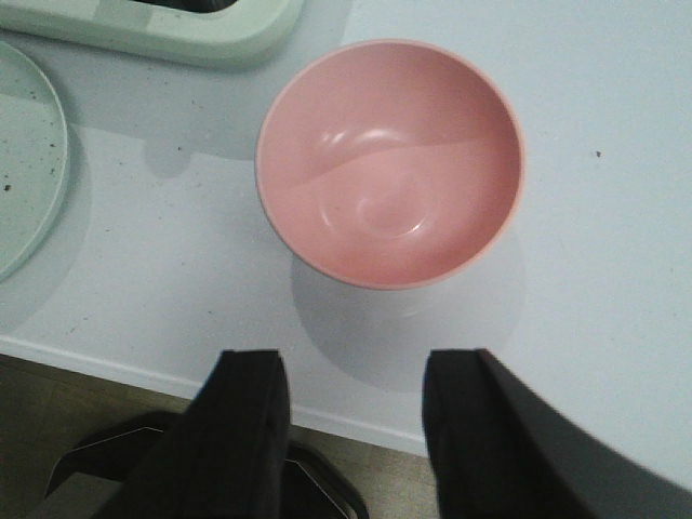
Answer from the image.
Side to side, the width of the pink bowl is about 13.4 centimeters.
